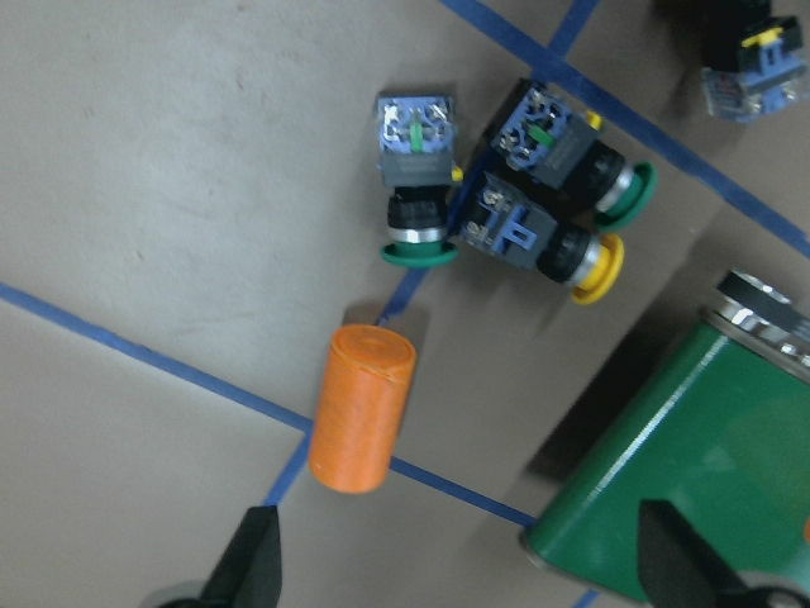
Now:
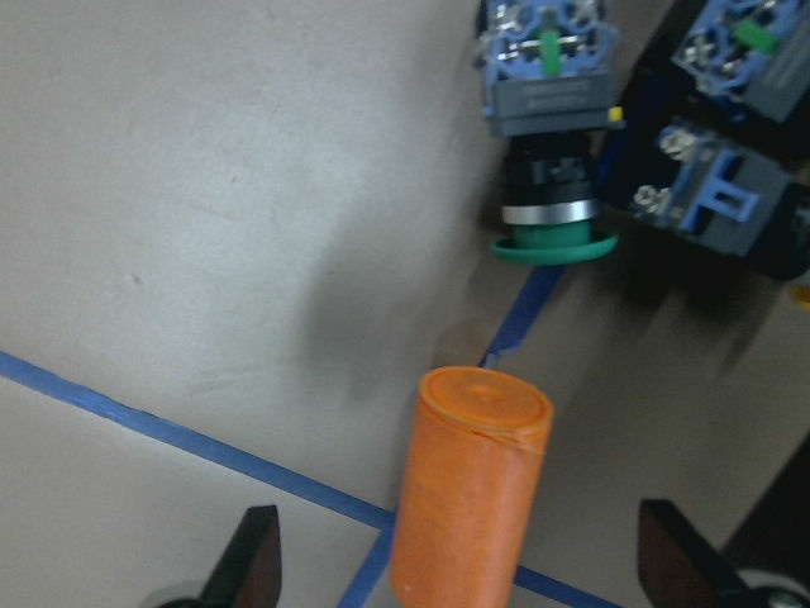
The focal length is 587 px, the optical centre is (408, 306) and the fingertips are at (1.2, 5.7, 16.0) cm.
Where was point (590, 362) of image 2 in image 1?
[448, 326]
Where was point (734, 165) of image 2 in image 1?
[523, 214]
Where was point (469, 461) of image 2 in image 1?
[357, 386]
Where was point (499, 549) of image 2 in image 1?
[377, 442]
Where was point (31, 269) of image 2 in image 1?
[64, 244]
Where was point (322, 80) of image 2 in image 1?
[273, 131]
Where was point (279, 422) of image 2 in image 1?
[237, 357]
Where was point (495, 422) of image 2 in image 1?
[375, 362]
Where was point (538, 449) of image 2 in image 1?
[403, 380]
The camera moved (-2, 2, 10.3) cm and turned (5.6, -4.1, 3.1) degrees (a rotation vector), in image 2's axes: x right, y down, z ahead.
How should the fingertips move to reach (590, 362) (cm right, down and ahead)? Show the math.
Same point in image 1: (448, 326)
Lens distortion: small
Corrected for the turn = (448, 326) rotated by (-5.6, 4.1, -3.1) degrees = (494, 381)
Parallax in x = 494 - 590 = -96 px
Pixels from centre = 494 - 408 = 86 px
Depth = (focal length * move right - pixels from centre * move ahead) / parallax = (587 * (-2) - 86 * 10.3) / (-96) = (-1174 - 885.8) / (-96) = -2059.8 / (-96) = 21.5 cm
Right of the camera = (x - centre x) * depth / focal length = (590 - 408) * 21.5 / 587 = 6.7 cm
Down from the camera = (y - centre y) * depth / focal length = (362 - 306) * 21.5 / 587 = 2.1 cm
Offset = (right, down, depth) - fingertips = (6.7, 2.1, 21.5) - (1.2, 5.7, 16.0) = (5.5, -3.6, 5.5) cm
Is that point where the fingertips would close? no
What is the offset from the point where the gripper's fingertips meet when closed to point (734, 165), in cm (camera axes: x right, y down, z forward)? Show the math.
Same point in image 1: (523, 214)
Lens distortion: small
Corrected for the turn = (523, 214) rotated by (-5.6, 4.1, -3.1) degrees = (562, 264)
Parallax in x = 562 - 734 = -172 px
Pixels from centre = 562 - 408 = 154 px
Depth = (focal length * move right - pixels from centre * move ahead) / parallax = (587 * (-2) - 154 * 10.3) / (-172) = (-1174 - 1586.2) / (-172) = -2760.2 / (-172) = 16.0 cm
Right of the camera = (x - centre x) * depth / focal length = (734 - 408) * 16.0 / 587 = 8.9 cm
Down from the camera = (y - centre y) * depth / focal length = (165 - 306) * 16.0 / 587 = -3.8 cm
Offset = (right, down, depth) - fingertips = (8.9, -3.8, 16.0) - (1.2, 5.7, 16.0) = (7.7, -9.5, 0.0) cm
Is that point where the fingertips would close? no
